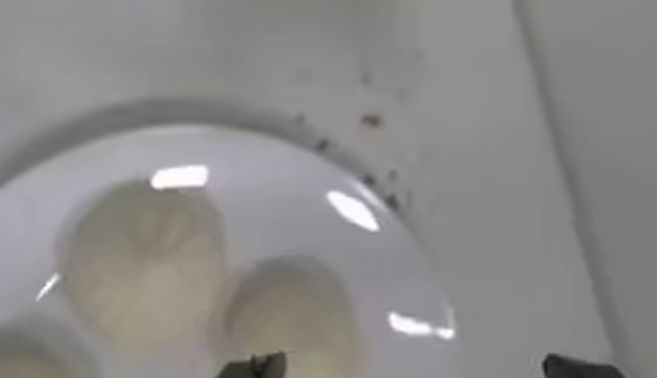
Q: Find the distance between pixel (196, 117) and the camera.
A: 39.3 cm
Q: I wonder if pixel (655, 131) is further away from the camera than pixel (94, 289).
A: yes
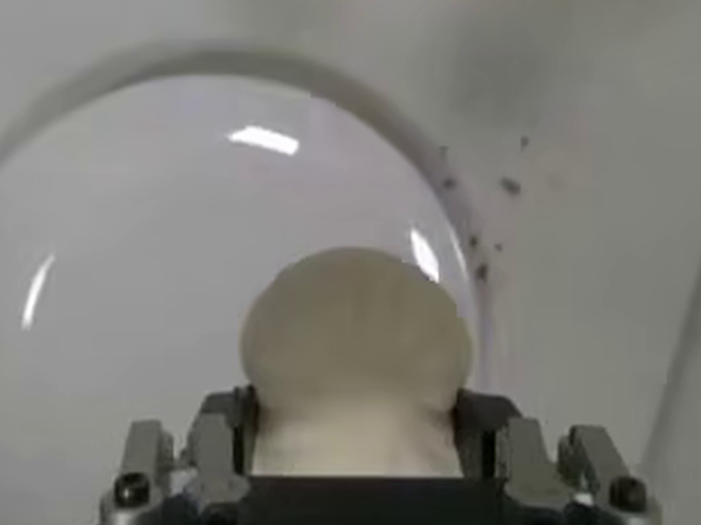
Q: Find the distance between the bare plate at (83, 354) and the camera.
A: 41.3 cm
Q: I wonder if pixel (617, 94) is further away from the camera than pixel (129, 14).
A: yes
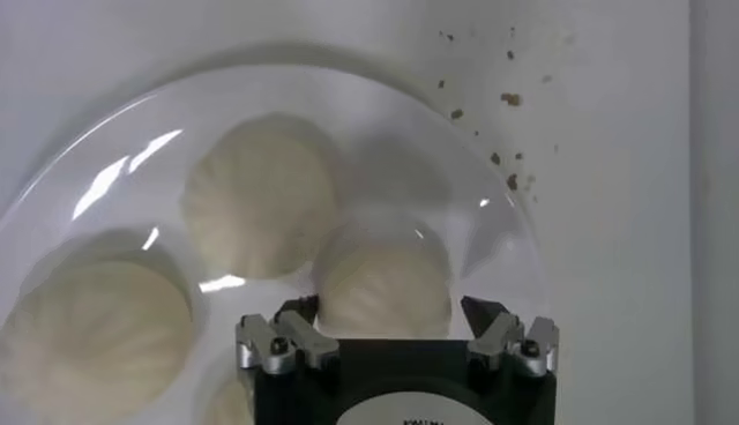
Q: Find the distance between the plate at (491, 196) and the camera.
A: 23.4 cm
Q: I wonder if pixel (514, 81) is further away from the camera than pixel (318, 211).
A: yes
